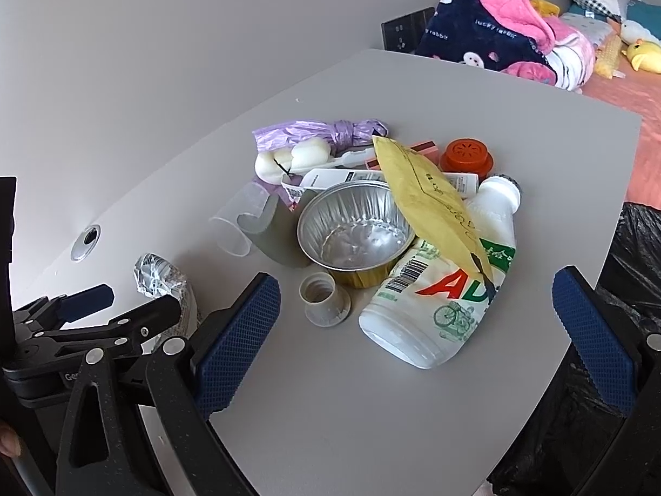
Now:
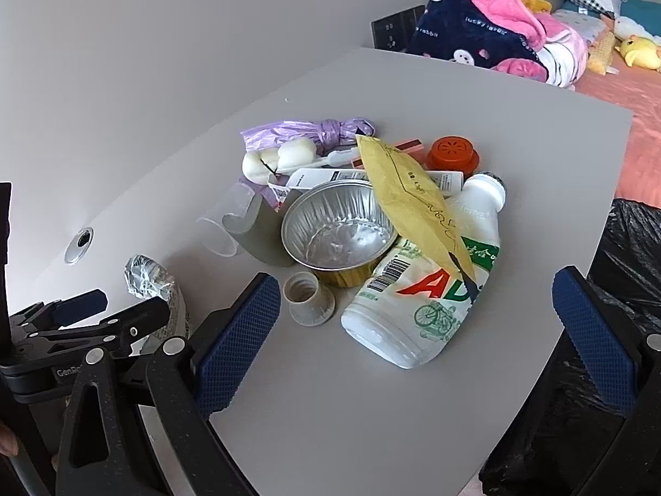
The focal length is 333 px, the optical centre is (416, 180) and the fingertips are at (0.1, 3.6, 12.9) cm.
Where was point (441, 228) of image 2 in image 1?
[462, 230]
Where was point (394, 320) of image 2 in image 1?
[413, 321]
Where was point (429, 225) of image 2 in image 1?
[450, 226]
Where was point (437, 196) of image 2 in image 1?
[455, 198]
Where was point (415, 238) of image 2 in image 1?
[435, 239]
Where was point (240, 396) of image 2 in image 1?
[242, 396]
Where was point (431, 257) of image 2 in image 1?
[449, 258]
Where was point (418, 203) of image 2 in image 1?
[437, 204]
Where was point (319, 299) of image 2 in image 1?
[336, 299]
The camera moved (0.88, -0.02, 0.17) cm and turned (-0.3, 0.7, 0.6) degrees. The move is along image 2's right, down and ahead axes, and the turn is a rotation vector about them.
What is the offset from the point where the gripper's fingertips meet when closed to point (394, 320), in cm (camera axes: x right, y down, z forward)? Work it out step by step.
Match in image 1: (413, 321)
Lens distortion: too large to triangulate
Depth by eye ≈ 15.9 cm
Right of the camera ≈ -1.1 cm
Down from the camera ≈ 7.1 cm
From the fingertips = (right, down, depth) - fingertips = (-1.1, 7.1, 15.9) - (0.1, 3.6, 12.9) = (-1.2, 3.5, 3.0) cm
Between the fingers? no
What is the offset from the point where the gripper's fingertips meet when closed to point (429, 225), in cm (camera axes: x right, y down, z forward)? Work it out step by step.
Match in image 1: (450, 226)
Lens distortion: too large to triangulate
Depth by eye ≈ 18.9 cm
Right of the camera = (x - centre x) * depth / focal length = (429 - 416) * 18.9 / 333 = 0.7 cm
Down from the camera = (y - centre y) * depth / focal length = (225 - 180) * 18.9 / 333 = 2.6 cm
From the fingertips = (right, down, depth) - fingertips = (0.7, 2.6, 18.9) - (0.1, 3.6, 12.9) = (0.6, -1.0, 6.0) cm
Between the fingers? no
